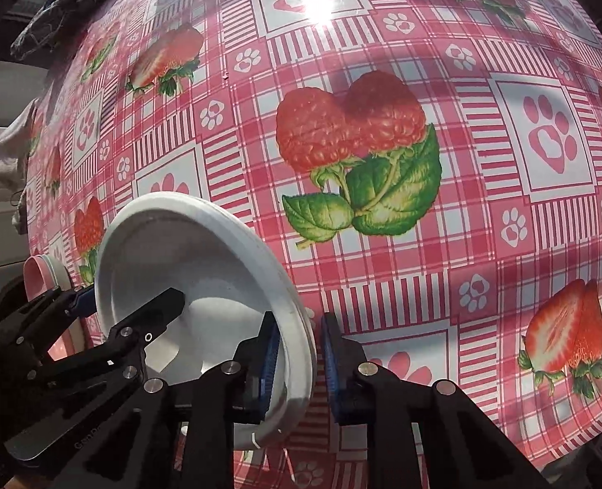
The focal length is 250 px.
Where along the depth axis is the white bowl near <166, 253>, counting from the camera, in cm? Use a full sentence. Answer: The camera is separated from the white bowl near <166, 253> by 12.2 centimetres.
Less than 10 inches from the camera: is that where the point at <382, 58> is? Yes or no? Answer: Yes
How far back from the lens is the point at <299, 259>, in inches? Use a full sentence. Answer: The camera sees the point at <299, 259> at a depth of 5.2 inches.
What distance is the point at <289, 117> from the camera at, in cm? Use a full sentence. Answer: The point at <289, 117> sits 12.6 centimetres from the camera.
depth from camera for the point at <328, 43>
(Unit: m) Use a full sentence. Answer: Along the camera's viewing axis, the point at <328, 43> is 0.115 metres out.
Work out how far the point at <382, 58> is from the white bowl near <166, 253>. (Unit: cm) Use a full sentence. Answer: From the point at <382, 58> to the white bowl near <166, 253> it is 15.9 centimetres.
